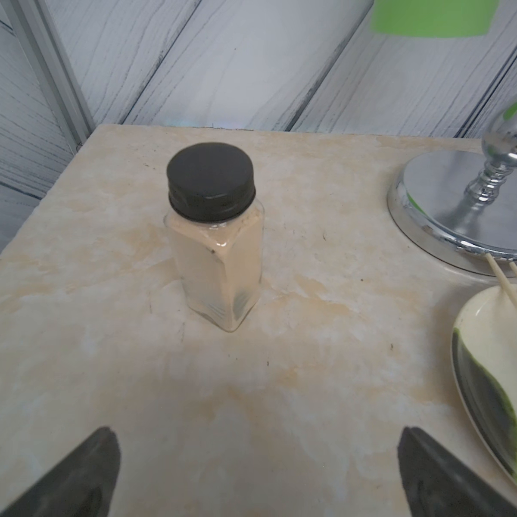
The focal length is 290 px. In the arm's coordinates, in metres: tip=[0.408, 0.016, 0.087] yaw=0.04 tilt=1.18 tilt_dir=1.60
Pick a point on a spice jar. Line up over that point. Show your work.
Spice jar: at (214, 232)
Spot straight below the gripper: (248, 478)
Offset right in the image ~ -0.017 m
Offset up in the image ~ 0.080 m
Image right, in the arm's axes = (cos(yaw), sin(yaw)) = (cos(0.04), sin(0.04)) = (0.999, 0.040)
Image up, in the arm's axes = (-sin(yaw), cos(yaw)) = (-0.040, 0.999)
Move = offset right * image right + offset up * image up = -0.017 * (0.999, 0.040) + 0.080 * (-0.040, 0.999) = (-0.020, 0.079) m
New position = tip + move = (0.408, 0.016) + (-0.020, 0.079) = (0.388, 0.095) m
Length of the move = sqrt((-0.020)**2 + 0.079**2) = 0.081 m
Already lined up (within 0.02 m)? 0.081 >= 0.02, so no
